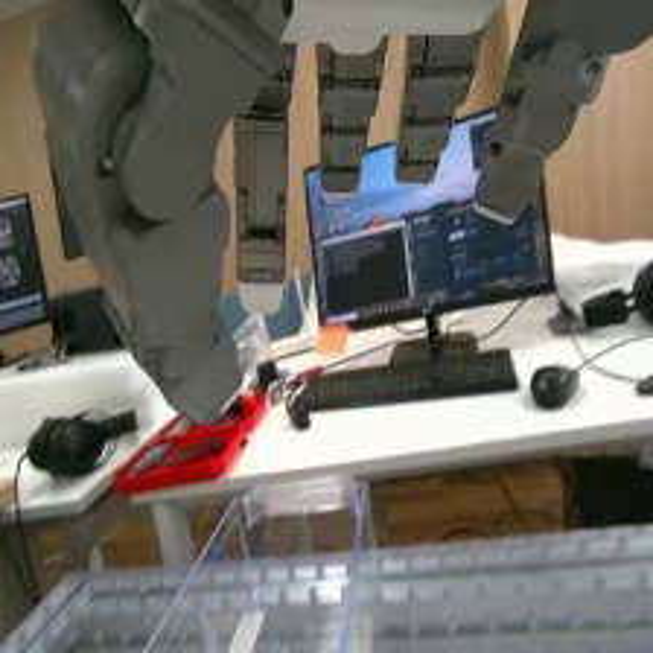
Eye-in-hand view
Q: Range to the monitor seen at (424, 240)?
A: about 73.9cm
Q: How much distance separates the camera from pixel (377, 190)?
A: about 75.4cm
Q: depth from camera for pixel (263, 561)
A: about 30.8cm
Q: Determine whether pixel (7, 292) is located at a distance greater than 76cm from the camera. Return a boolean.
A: true
